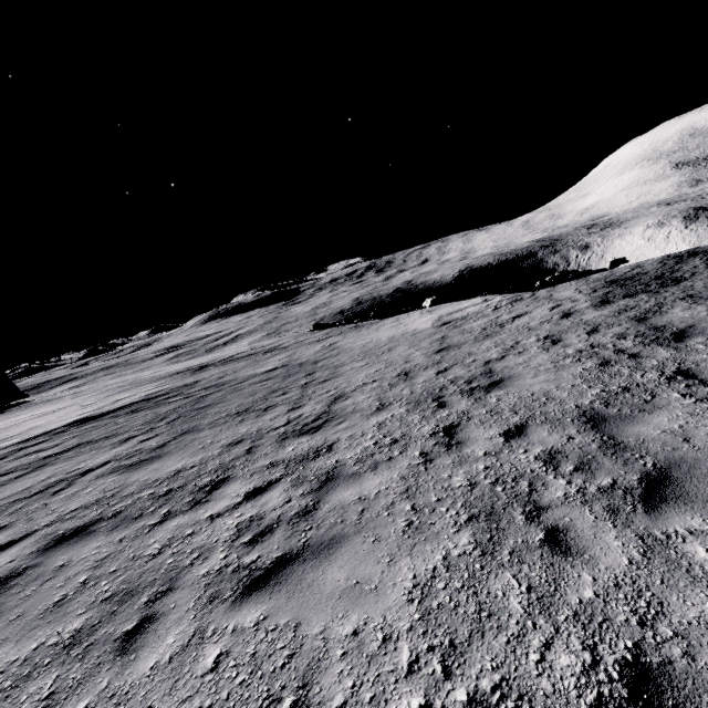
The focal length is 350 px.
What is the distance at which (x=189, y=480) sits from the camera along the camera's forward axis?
6582 mm

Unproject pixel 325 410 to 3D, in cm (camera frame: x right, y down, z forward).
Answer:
(-70, 142, 880)

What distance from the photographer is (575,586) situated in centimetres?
285

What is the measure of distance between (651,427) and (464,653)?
416 cm

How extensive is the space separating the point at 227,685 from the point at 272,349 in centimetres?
2222

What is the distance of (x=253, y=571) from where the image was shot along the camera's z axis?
3850mm

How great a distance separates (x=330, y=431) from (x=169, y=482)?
316 cm

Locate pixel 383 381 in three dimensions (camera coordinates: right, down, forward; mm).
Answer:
(829, 767, 10016)

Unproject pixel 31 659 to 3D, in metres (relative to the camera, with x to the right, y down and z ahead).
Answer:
(-3.08, 2.92, 3.38)

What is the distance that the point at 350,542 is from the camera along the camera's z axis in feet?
13.0

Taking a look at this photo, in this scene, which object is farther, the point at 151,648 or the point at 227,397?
the point at 227,397

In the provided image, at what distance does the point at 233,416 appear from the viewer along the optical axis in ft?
33.0

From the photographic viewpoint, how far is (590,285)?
49.4 ft

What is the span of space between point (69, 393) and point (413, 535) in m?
35.2

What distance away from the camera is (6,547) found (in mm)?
5617

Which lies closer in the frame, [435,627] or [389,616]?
[435,627]

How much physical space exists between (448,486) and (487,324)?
1034cm

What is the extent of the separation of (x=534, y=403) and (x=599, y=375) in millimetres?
1700

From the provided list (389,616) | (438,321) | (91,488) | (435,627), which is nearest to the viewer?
(435,627)

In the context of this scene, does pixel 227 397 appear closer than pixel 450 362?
No

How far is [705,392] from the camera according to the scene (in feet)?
17.6

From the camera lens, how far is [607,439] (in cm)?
479

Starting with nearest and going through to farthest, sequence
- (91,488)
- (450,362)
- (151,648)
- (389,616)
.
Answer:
(389,616)
(151,648)
(91,488)
(450,362)
